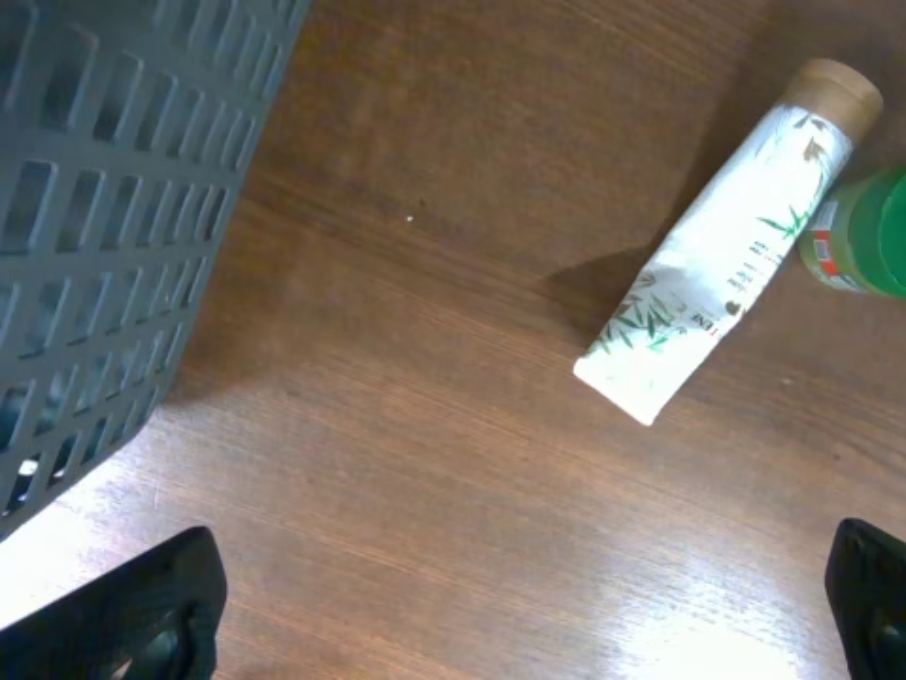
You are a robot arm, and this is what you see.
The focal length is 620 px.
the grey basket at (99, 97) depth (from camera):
18 centimetres.
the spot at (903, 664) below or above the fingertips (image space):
Below.
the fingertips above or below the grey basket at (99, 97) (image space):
Below.
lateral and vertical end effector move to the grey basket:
Left: 12 centimetres, up: 6 centimetres.
